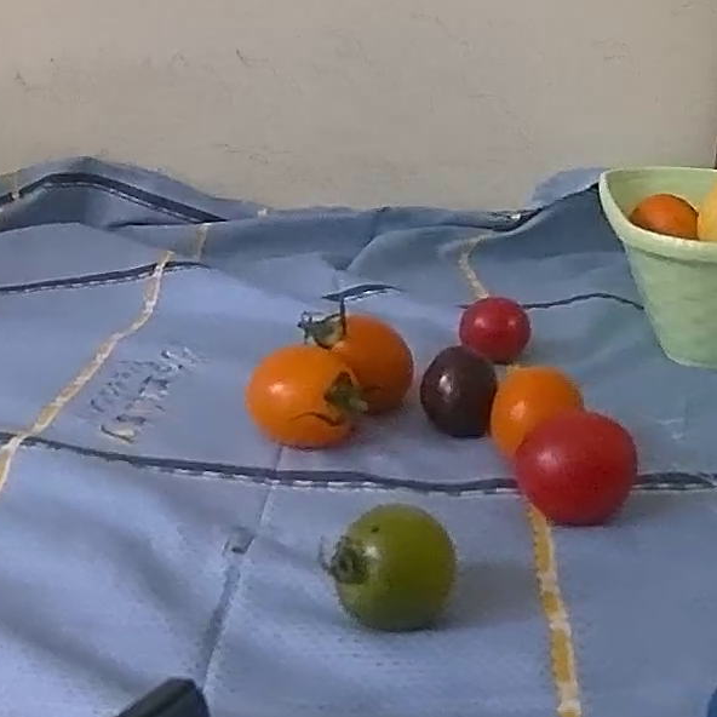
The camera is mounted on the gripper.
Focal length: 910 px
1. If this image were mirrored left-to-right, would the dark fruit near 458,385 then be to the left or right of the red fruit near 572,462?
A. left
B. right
B
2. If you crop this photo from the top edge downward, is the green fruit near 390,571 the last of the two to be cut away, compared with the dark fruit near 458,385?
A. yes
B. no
A
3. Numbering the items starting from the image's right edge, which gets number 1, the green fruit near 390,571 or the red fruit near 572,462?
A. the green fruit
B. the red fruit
B
